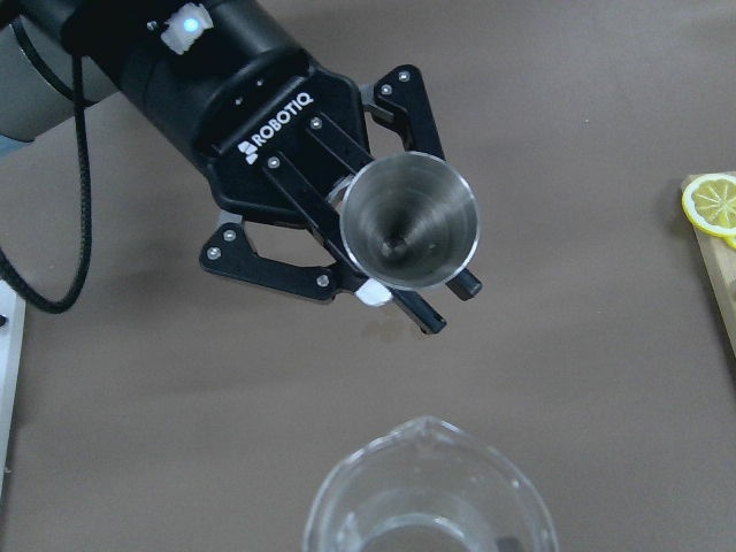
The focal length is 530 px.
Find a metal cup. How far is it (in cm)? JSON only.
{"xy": [409, 227], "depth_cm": 22.2}
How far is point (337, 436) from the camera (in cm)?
40.8
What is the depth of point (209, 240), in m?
0.225
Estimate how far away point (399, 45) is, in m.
0.556
